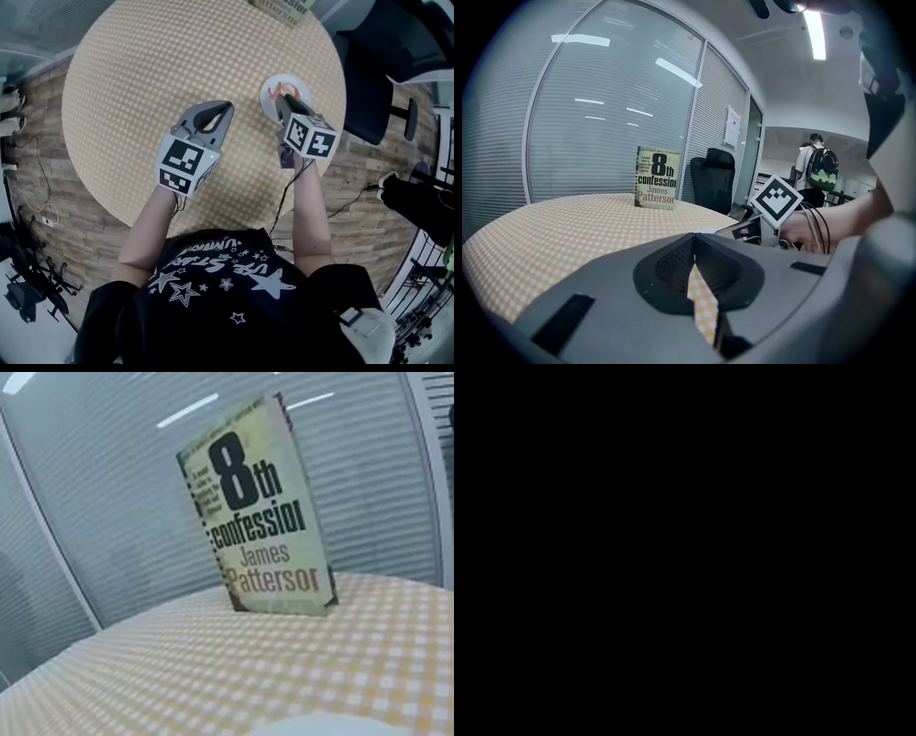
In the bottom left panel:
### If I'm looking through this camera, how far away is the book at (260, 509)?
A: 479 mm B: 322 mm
B

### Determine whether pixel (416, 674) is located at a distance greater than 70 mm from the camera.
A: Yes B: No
A

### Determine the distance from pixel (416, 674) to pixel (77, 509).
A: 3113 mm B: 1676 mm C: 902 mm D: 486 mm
C

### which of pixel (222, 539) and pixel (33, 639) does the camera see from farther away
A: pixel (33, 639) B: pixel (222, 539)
A

